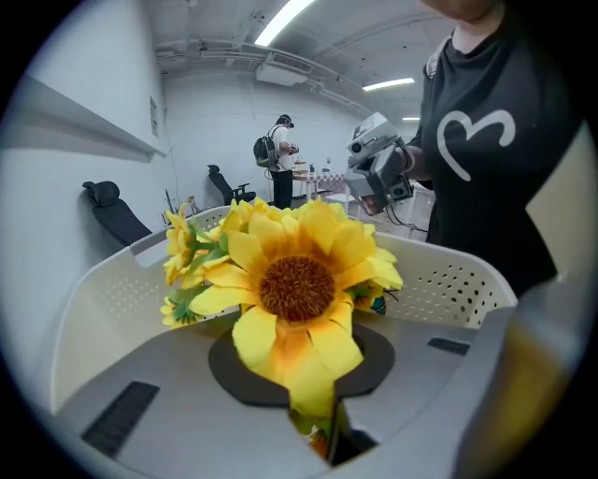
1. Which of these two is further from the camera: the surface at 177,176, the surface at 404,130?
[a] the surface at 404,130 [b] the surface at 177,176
[a]
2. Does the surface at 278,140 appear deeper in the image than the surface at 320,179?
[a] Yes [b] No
[b]
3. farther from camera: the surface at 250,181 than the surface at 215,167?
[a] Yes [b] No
[a]
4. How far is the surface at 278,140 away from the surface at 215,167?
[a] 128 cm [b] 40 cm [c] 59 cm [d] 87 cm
[a]
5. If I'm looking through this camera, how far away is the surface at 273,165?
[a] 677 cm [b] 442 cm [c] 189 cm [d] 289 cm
[c]
